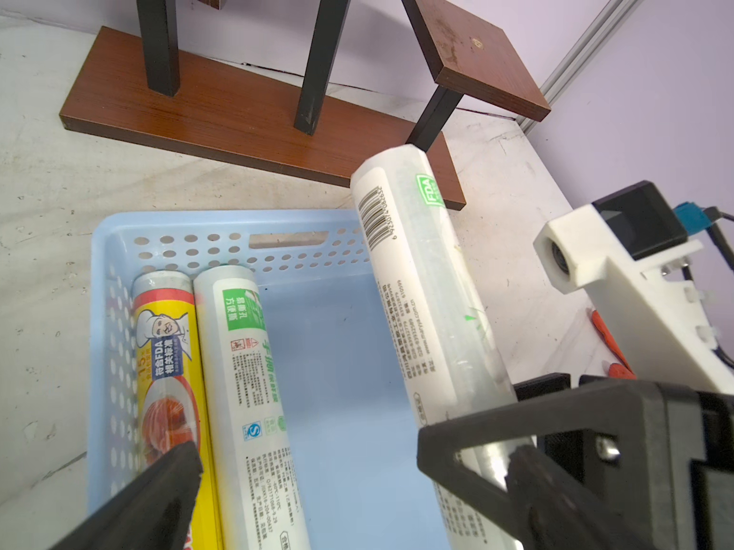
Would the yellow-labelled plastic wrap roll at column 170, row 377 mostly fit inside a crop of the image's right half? no
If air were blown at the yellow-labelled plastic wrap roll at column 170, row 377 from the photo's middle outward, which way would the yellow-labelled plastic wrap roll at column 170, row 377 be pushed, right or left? left
